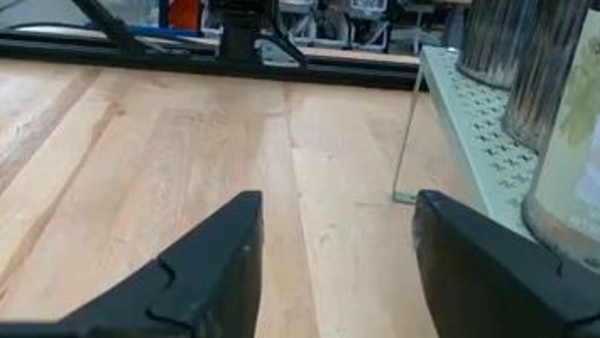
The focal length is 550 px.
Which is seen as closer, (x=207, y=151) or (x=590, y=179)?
(x=590, y=179)

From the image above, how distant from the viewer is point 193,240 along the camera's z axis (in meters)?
0.08

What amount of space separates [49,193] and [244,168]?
16.9cm

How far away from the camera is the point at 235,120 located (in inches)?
23.96

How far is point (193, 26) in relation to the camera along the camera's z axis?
2646 millimetres

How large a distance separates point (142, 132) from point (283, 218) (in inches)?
7.82

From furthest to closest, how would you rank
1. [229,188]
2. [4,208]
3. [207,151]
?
[207,151] → [229,188] → [4,208]

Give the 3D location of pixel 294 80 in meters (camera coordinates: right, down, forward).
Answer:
(-0.007, -0.122, 0.746)

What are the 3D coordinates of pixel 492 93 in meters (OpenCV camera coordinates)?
(0.119, -0.047, 0.341)

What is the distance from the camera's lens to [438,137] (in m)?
0.63

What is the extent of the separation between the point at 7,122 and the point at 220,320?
0.55 metres

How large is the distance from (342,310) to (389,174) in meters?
0.20

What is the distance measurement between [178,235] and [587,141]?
304 mm

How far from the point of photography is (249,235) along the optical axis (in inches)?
3.43

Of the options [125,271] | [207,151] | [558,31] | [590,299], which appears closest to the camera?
[590,299]

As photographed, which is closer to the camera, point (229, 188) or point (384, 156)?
point (229, 188)

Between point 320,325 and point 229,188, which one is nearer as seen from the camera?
point 320,325

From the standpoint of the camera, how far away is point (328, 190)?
0.49m

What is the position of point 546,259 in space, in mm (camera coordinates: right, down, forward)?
(33, 12, 77)

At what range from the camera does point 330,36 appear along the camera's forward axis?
2451 millimetres

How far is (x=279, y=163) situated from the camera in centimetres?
52.8

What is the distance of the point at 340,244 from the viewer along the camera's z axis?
422mm

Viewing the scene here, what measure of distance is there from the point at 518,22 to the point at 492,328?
29.5 centimetres
